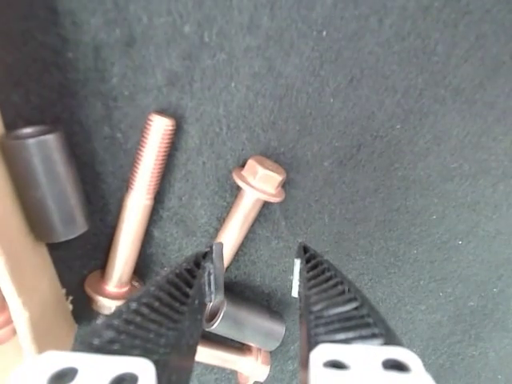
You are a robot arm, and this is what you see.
Question: Distance from camera: which is greater, the long bolt at column 248, row 360 or the dark cylinder at column 40, row 163?
Answer: the long bolt

Question: length the dark cylinder at column 40, row 163 please
Use metres.
Answer: 0.038 m

